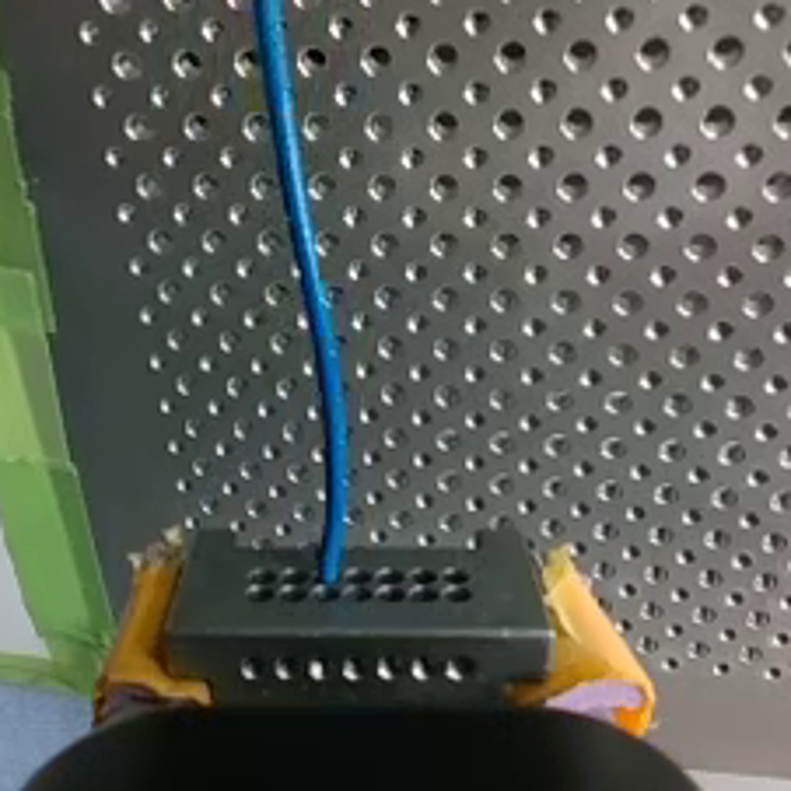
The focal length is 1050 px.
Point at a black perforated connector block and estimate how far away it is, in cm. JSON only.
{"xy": [428, 631], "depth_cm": 11.1}
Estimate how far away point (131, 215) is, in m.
0.37
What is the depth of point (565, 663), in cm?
11.5
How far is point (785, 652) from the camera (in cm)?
42.7
